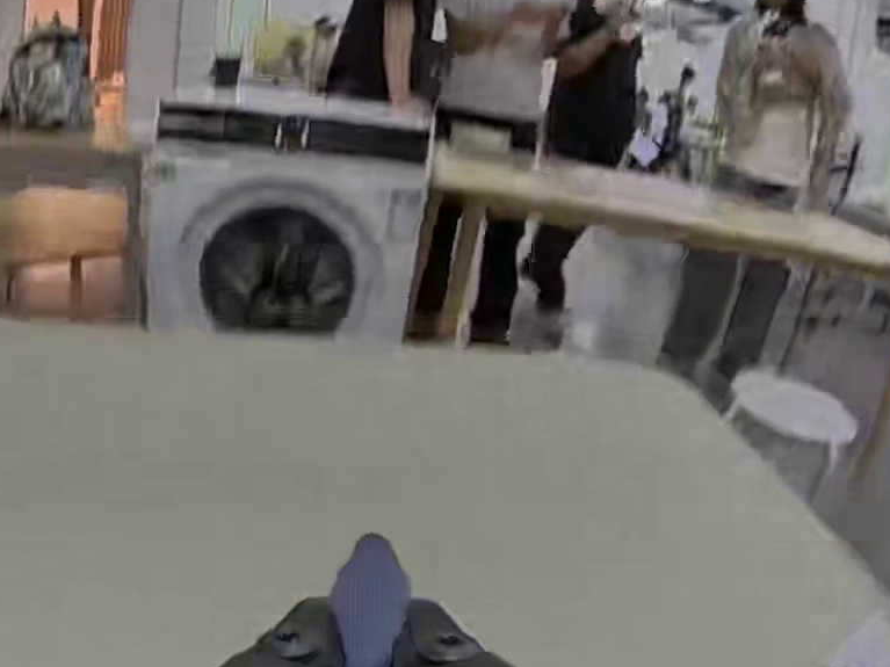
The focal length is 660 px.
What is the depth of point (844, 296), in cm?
399.5
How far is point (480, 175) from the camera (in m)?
1.469
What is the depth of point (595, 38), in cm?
209.3
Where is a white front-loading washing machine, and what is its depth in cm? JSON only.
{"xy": [283, 203], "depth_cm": 135.4}
